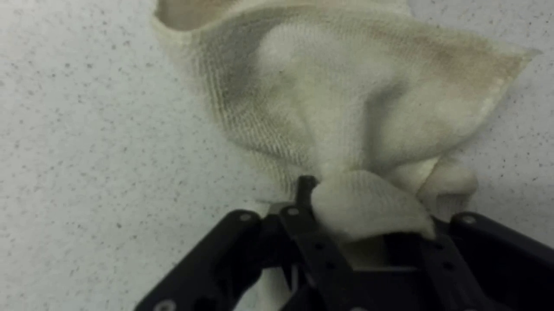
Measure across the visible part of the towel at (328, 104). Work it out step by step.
Actual span ≈ 15.3 cm
Edges: (158, 38), (448, 151)
Apparent span = √((448 - 158)² + (151 - 38)²) = 311 px
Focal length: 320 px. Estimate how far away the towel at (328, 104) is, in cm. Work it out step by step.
Depth = focal length · actual span / apparent span = 320 · 15.3 / 311 = 15.7 cm
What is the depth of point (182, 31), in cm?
14.1
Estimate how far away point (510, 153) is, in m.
0.181
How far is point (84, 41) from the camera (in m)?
0.147
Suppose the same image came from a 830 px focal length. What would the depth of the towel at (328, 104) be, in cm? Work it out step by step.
Depth = focal length · actual span / apparent span = 830 · 15.3 / 311 = 40.8 cm
